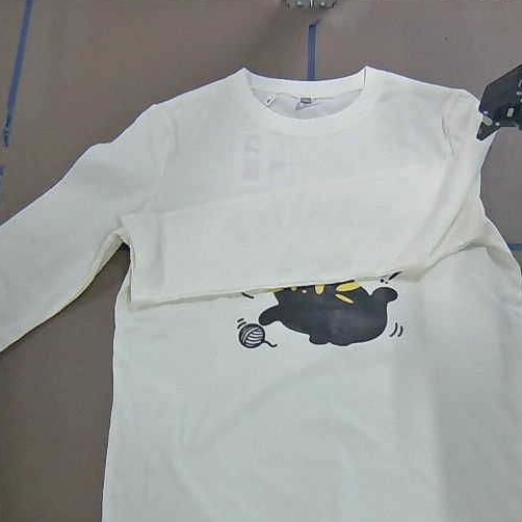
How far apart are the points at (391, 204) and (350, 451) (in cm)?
32.0
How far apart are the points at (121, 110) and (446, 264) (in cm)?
47.9
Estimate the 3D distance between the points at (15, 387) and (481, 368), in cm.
53.5
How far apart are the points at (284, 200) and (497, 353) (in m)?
0.325
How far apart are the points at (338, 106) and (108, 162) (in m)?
0.308
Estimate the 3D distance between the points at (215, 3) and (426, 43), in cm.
30.5
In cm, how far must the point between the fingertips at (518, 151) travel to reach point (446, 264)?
17.4
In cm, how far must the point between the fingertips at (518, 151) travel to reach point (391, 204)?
19.7
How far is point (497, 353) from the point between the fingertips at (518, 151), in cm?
23.0
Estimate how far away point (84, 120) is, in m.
0.966
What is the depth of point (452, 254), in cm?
89.5
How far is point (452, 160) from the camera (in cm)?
93.2
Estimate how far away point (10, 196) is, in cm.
92.5
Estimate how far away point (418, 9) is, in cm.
103.3
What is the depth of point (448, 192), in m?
0.902
